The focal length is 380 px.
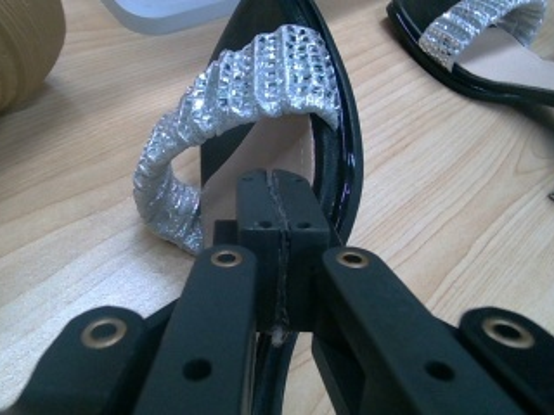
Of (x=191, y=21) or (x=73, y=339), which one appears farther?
(x=191, y=21)

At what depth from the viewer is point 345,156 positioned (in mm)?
106

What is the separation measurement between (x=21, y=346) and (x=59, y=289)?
0.080 ft

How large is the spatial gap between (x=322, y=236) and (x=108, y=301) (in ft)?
0.355

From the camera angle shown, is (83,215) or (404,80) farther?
(404,80)

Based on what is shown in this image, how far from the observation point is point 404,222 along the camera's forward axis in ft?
0.702

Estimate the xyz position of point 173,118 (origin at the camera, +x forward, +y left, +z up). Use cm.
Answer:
(11.1, 3.1, 2.7)

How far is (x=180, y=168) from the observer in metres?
0.190

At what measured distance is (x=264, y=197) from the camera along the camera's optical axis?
0.098 metres

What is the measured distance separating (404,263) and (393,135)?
88mm

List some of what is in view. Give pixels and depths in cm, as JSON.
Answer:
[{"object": "glittery silver strap", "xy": [258, 78], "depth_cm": 9.9}]

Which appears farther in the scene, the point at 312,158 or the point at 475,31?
the point at 475,31

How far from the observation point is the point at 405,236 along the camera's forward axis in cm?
21.0

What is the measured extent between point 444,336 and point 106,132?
182mm

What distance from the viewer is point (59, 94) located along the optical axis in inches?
7.51

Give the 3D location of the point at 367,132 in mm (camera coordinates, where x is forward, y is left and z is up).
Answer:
(242, -56, 47)

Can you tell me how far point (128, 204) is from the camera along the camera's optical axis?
0.566 ft

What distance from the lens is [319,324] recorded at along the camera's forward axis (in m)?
0.084
